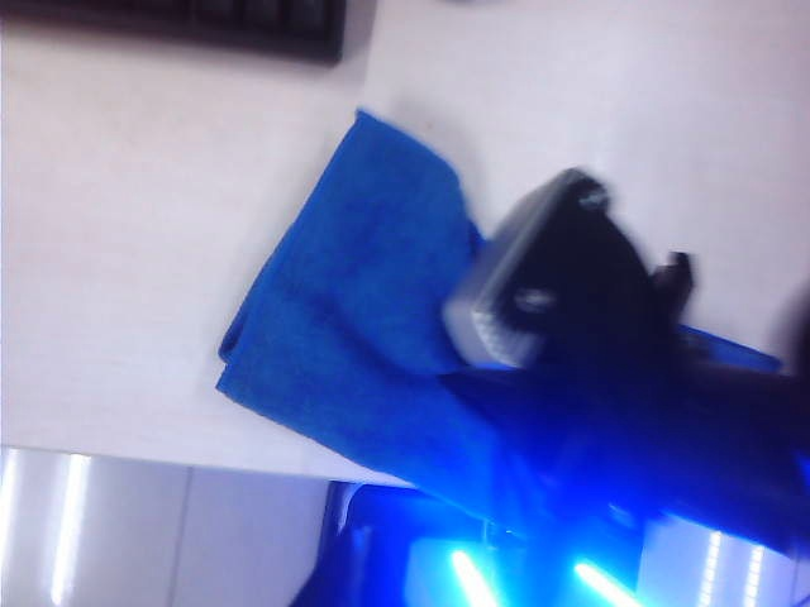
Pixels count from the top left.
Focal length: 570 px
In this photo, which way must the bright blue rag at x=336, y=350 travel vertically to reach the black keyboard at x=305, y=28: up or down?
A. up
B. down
A
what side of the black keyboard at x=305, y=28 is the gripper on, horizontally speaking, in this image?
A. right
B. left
A
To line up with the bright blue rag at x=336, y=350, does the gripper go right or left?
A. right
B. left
B
